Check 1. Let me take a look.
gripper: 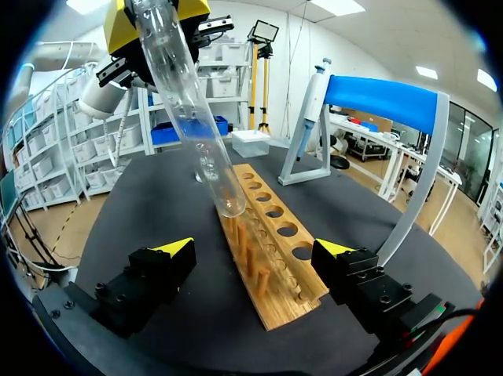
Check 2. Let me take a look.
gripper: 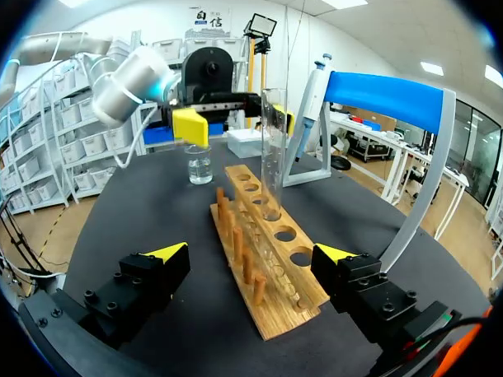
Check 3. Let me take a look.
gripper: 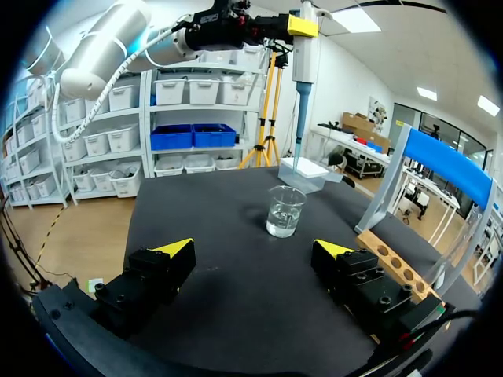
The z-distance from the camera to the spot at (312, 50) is 0.15 m.
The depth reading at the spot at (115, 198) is 1.39 m.
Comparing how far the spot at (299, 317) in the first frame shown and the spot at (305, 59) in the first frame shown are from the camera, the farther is the spot at (305, 59) in the first frame shown.
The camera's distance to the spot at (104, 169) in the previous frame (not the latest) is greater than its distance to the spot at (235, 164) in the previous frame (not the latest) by 0.91 m.
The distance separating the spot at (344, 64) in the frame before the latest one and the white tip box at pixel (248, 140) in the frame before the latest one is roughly 3.44 m.
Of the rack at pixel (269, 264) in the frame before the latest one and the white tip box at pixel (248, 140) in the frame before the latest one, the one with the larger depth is the white tip box.
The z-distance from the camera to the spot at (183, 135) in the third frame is 1.38 m.
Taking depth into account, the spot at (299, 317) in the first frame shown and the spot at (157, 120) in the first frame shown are 2.41 m apart.
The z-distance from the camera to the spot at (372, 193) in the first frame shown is 0.36 m.
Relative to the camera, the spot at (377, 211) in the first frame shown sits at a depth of 0.30 m.
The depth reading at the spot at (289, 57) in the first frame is 2.03 m.
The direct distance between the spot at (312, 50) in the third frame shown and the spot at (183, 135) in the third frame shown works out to 1.45 m.
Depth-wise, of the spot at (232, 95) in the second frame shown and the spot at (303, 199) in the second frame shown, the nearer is the spot at (232, 95) in the second frame shown.
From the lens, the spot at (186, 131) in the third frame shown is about 1.73 m away.
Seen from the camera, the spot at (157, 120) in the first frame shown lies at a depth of 1.85 m.
